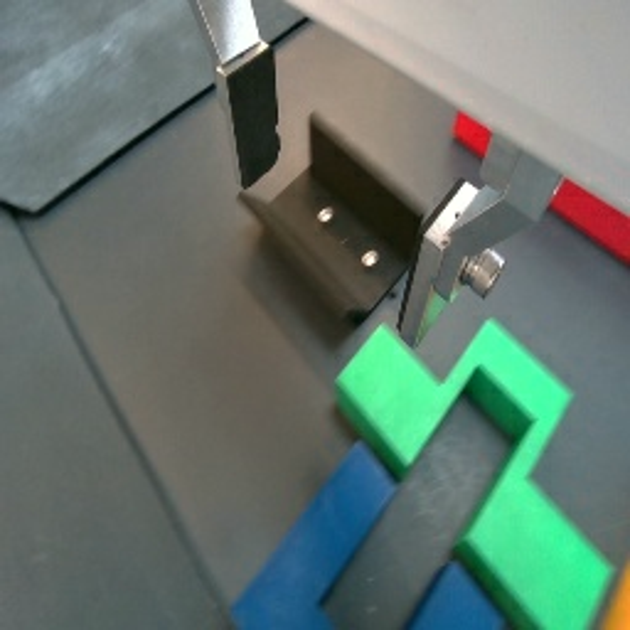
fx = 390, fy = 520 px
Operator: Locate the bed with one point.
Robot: I don't see any bed in this image.
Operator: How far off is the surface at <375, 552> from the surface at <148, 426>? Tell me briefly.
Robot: I get 0.166 meters.
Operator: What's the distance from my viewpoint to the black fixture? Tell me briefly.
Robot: Estimated at 0.325 meters.
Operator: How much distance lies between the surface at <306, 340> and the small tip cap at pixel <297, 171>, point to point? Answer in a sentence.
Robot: I can't tell, because I don't see any small tip cap.
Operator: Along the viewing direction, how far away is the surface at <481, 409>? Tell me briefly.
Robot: Roughly 0.268 meters from the viewpoint.
